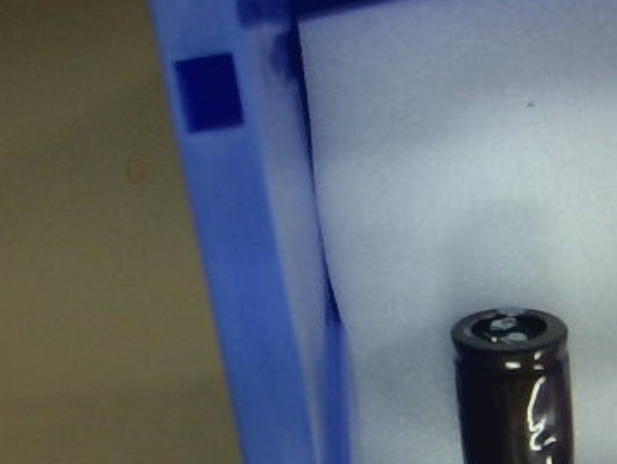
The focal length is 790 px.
Query: Is the surface at (454, 420) further back in the scene than the battery at (513, 404)? Write 1 for yes and 0 for no.
Result: 1
Query: From where this photo was taken, how far away is the surface at (354, 66) (inches)?
Result: 8.3 in.
Query: Measure how far the surface at (354, 66) and the battery at (513, 404) are from each other. Give it in inches.
Result: 3.7 in.
Query: What depth would a depth sensor at the camera report for the surface at (35, 57) (inches)?
Result: 9.4 in.
Query: Which of the surface at (279, 286) and the surface at (509, 2) is at the greater distance from the camera?
Result: The surface at (509, 2).
Query: How distant is the surface at (35, 57) from the surface at (12, 88) (inches)?
Result: 0.5 in.
